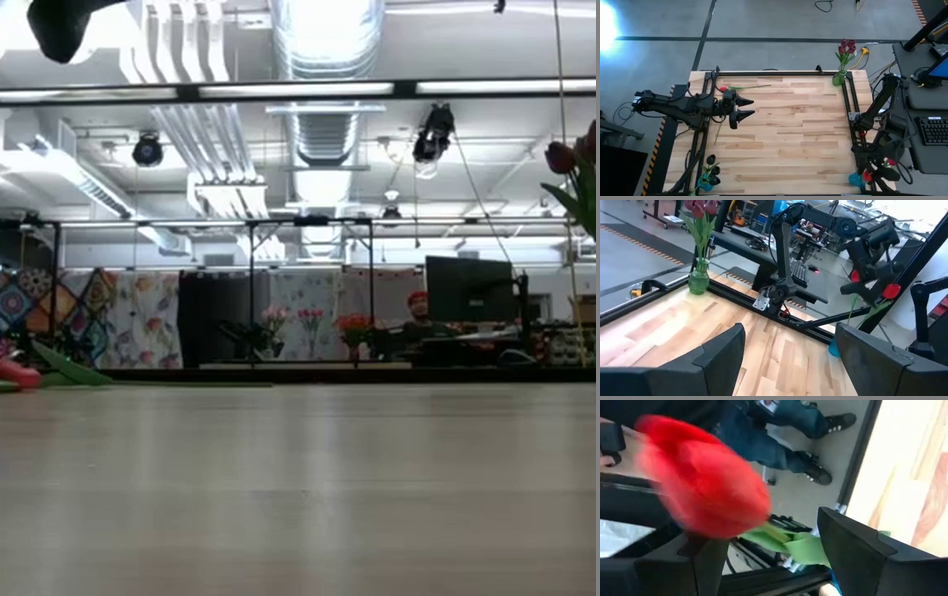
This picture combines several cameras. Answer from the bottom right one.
Compared with the jaws, the red flower at 702,485 is off to the left.
For the jaws to point directly at the red flower at 702,485, the camera frame direction is up.
